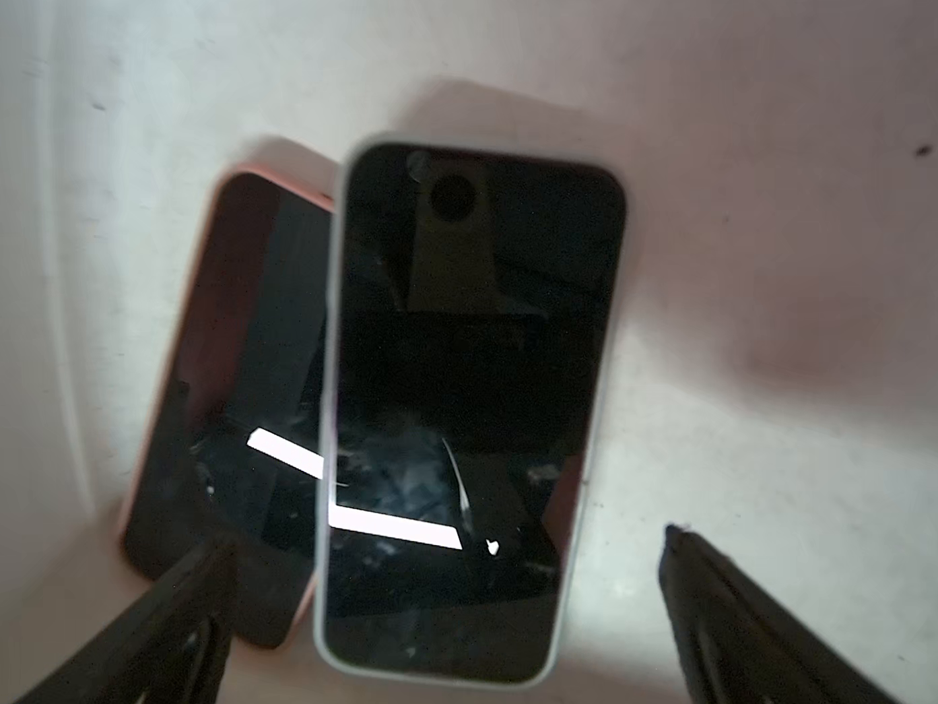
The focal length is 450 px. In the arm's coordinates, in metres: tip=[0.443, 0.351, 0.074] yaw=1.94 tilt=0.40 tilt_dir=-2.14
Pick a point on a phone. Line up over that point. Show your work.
Phone: at (432, 547)
Going straight down, the gripper lands at: (481, 470)
Error right in the picture ≈ -0.015 m
Error up in the picture ≈ -0.024 m
Picture right, in the arm's axes = (cos(yaw), sin(yaw)) = (cos(1.94), sin(1.94)) = (-0.361, 0.933)
Picture up, in the arm's axes = (-sin(yaw), cos(yaw)) = (-0.933, -0.361)
Move = error right × picture right + error up × picture up = -0.015 × (-0.361, 0.933) + (-0.024) × (-0.933, -0.361) = (0.028, -0.005) m
New position = tip + move = (0.443, 0.351) + (0.028, -0.005) = (0.471, 0.346) m
Length of the move = √(0.028² + (-0.005)²) = 0.028 m
Already lined up (within 0.02 m)? 0.028 ≥ 0.02, so no
